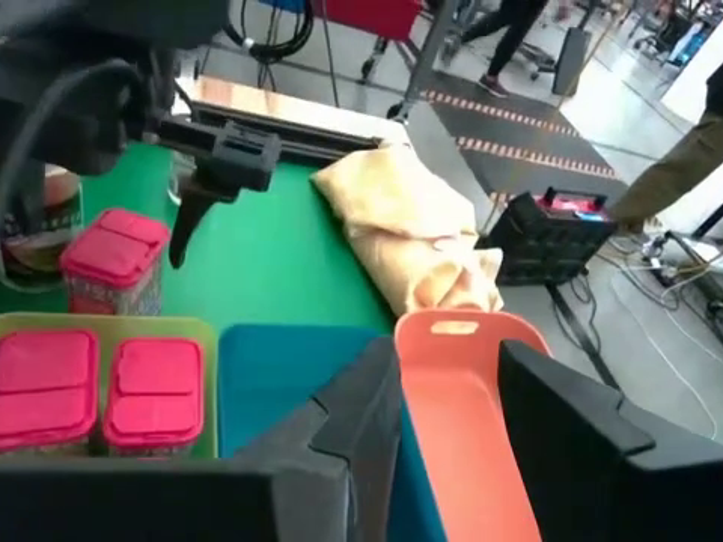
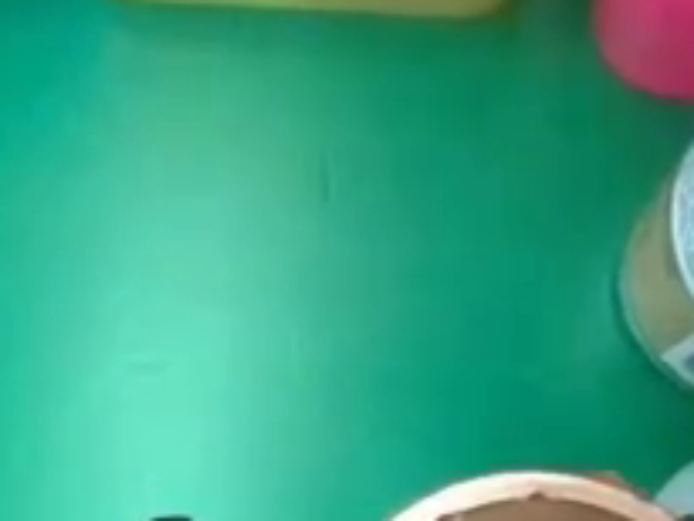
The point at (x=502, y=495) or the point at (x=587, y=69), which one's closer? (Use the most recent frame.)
The point at (x=502, y=495)
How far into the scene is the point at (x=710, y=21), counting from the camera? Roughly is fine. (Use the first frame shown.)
15 feet
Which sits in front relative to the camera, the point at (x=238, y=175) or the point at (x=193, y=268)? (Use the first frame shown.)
The point at (x=238, y=175)
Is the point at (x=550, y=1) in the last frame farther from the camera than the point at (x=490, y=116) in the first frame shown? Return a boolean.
False
